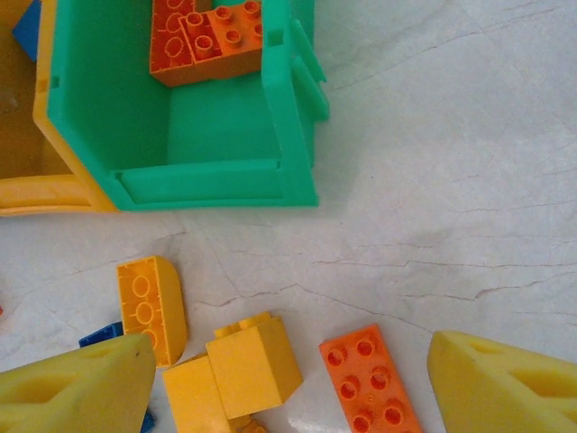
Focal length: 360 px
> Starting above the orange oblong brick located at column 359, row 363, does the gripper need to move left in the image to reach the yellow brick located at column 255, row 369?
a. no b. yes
b
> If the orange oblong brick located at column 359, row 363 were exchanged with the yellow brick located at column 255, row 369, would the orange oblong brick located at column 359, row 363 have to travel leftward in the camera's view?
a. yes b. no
a
